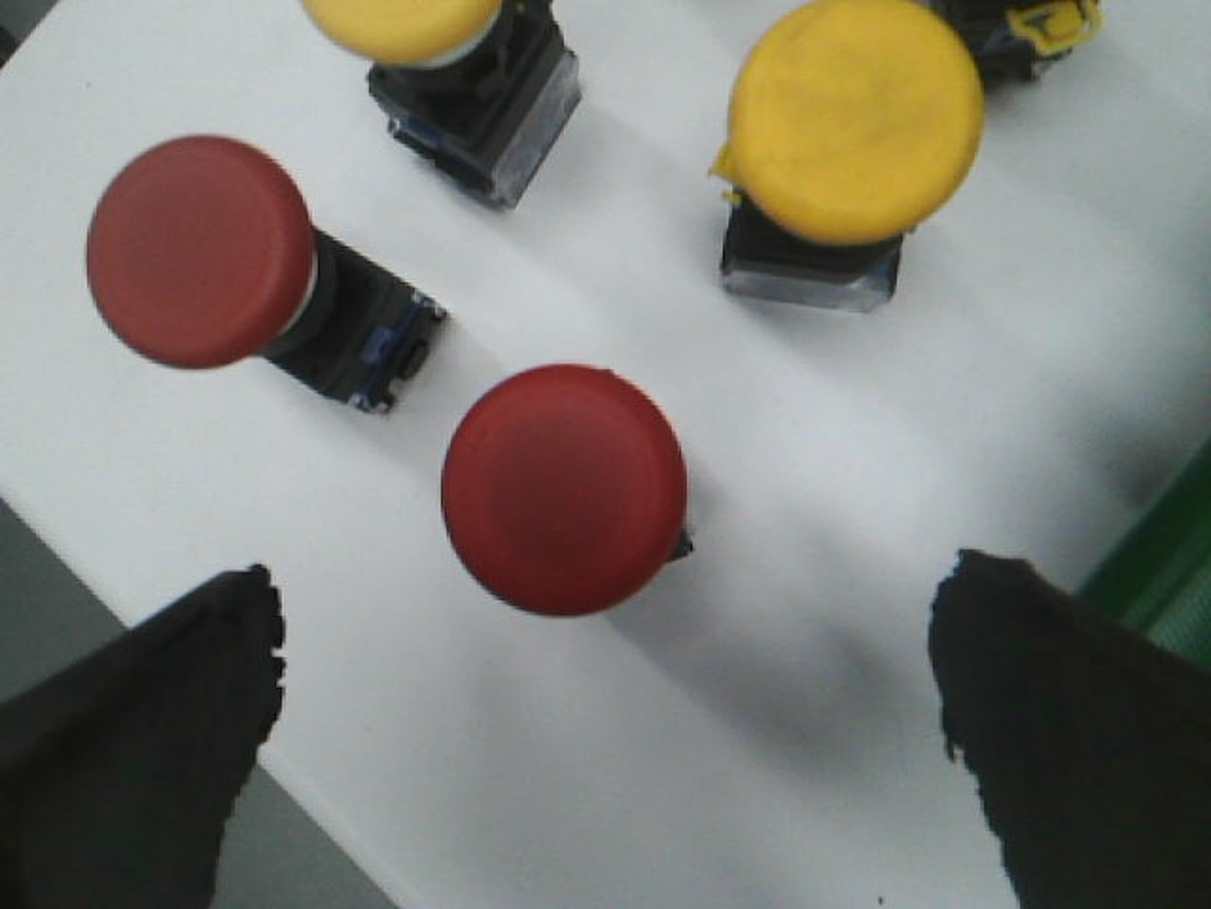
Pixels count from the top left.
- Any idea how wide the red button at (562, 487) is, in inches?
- The red button at (562, 487) is roughly 1.5 in across.
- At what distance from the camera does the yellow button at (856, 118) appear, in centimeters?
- Along the camera's viewing axis, the yellow button at (856, 118) is 14.0 cm out.
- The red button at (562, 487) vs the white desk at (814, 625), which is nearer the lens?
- From the camera's viewpoint, the closer of the red button at (562, 487) and the white desk at (814, 625) is the red button.
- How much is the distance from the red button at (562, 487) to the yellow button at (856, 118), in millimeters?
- The direct distance between the red button at (562, 487) and the yellow button at (856, 118) works out to 71 mm.
